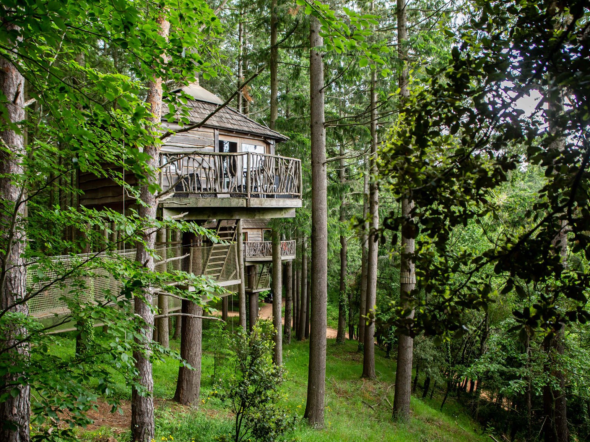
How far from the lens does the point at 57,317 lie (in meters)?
7.48

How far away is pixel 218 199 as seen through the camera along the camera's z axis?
827 cm

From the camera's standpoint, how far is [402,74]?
11.0m

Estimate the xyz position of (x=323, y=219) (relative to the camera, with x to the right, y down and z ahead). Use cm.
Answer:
(73, -4, 982)

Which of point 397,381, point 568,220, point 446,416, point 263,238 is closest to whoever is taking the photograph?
point 568,220

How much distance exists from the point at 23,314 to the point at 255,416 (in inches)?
153

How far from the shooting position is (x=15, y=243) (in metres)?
3.87

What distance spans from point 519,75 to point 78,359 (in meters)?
3.92

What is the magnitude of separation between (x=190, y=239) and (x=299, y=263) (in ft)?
47.1

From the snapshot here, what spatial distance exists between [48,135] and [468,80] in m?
3.88

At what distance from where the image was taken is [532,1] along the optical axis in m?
2.27

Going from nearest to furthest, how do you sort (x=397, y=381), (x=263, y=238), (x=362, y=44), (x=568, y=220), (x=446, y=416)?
1. (x=568, y=220)
2. (x=362, y=44)
3. (x=397, y=381)
4. (x=446, y=416)
5. (x=263, y=238)

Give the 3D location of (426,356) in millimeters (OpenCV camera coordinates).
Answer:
(5641, 5820, 16693)

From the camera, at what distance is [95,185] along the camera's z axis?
11.0 m

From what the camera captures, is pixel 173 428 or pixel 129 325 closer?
pixel 129 325

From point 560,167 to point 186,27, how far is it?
336 cm

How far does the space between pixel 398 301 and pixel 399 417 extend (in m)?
11.5

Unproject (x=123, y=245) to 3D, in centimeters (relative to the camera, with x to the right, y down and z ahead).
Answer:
(-448, 63, 1014)

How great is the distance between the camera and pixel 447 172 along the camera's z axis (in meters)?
2.32

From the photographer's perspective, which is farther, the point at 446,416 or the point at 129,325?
the point at 446,416

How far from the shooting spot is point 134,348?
3825 millimetres

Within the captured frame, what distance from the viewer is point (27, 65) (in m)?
2.69

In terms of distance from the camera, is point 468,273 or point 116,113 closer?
point 468,273
